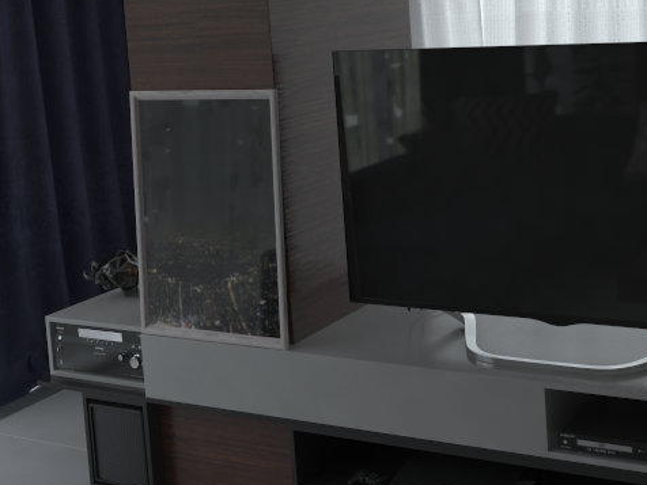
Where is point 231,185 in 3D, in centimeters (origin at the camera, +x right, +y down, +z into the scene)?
(-25, -16, 331)

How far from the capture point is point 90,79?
4.95 meters

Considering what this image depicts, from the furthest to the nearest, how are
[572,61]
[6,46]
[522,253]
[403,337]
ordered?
[6,46]
[403,337]
[522,253]
[572,61]

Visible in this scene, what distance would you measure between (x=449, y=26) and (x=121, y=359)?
5.95ft

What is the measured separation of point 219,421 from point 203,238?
541 mm

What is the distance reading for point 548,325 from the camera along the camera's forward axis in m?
3.32

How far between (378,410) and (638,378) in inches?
26.8

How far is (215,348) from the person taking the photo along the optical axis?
3.42 meters

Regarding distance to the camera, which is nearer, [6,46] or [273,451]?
[273,451]

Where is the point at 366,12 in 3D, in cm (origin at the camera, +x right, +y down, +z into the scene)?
(13, -69, 357)

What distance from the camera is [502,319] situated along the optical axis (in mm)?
3405

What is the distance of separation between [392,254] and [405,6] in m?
0.93

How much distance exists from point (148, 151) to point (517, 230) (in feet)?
3.56

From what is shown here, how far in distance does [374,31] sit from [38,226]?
5.97 ft

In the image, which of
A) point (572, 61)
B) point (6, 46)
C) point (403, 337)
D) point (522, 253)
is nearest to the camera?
point (572, 61)

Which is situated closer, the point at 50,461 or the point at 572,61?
the point at 572,61

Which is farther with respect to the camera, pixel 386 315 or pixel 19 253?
pixel 19 253

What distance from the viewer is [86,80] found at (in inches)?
195

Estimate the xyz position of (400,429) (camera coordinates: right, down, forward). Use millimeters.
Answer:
(198, 473, 3150)

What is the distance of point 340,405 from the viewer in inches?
127

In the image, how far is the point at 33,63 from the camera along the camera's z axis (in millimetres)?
4637

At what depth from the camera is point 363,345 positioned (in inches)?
129

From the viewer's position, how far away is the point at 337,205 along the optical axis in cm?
349
